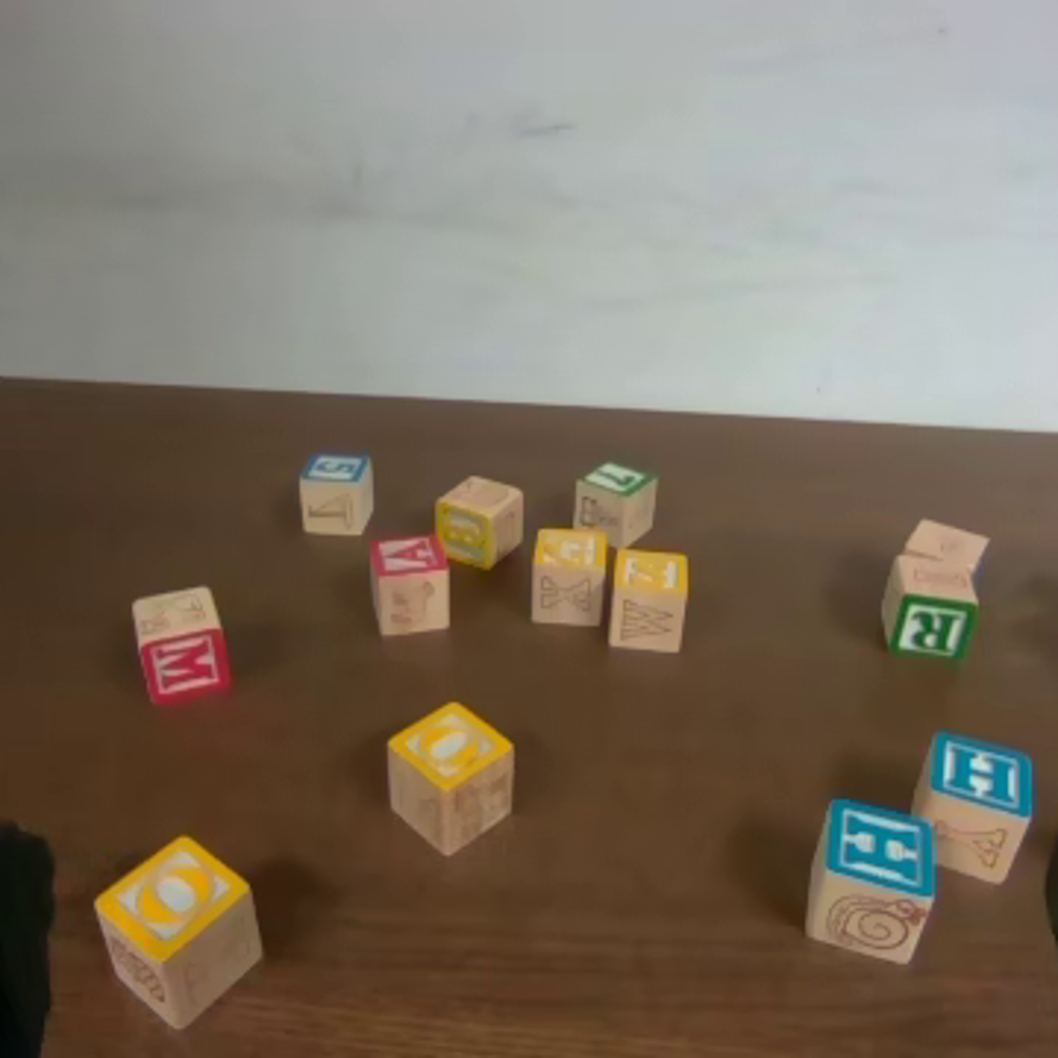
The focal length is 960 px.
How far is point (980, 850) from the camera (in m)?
0.298
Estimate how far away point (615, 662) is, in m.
0.397
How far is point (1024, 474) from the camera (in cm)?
55.5
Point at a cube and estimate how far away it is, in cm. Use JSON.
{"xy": [177, 915], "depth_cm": 25.0}
